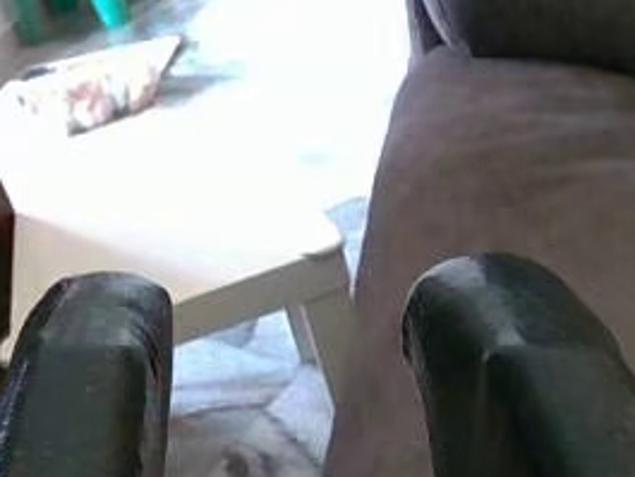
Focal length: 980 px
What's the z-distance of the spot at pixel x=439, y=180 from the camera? 56.3 cm from the camera.
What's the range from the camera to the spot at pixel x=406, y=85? Looks like 74.0 cm.
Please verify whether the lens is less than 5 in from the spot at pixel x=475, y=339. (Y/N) Y
